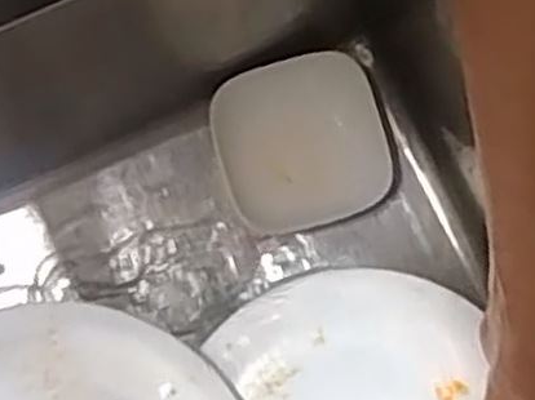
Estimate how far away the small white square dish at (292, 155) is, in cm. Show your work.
Edge pixels: (218, 166), (386, 120)
Real size ~ 15.8 cm
Size in the image = sqrt((386 - 218)**2 + (166 - 120)**2) = 174 px
Focal length ~ 960 px
Distance = focal length * real size / size in the image = 960 * 15.8 / 174 = 87.2 cm
